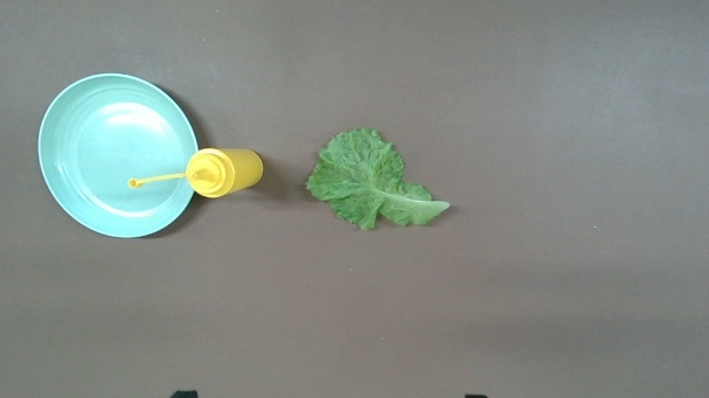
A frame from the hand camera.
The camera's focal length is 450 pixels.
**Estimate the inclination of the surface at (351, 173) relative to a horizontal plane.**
10 degrees

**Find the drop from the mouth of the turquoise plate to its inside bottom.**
2 cm

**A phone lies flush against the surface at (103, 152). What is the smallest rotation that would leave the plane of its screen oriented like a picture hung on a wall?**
88 degrees

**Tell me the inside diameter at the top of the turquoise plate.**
18 cm

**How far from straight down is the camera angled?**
6 degrees

